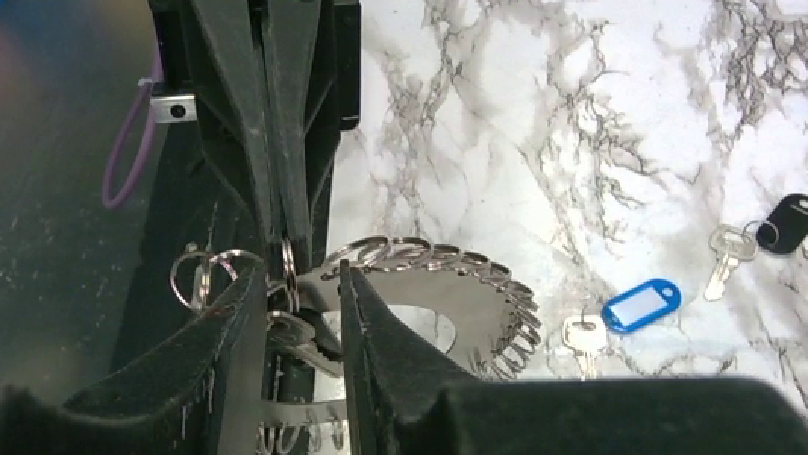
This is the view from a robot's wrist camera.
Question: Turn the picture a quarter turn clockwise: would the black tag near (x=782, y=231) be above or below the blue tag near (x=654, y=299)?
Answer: below

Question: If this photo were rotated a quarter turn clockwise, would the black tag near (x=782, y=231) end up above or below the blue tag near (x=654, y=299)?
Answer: below

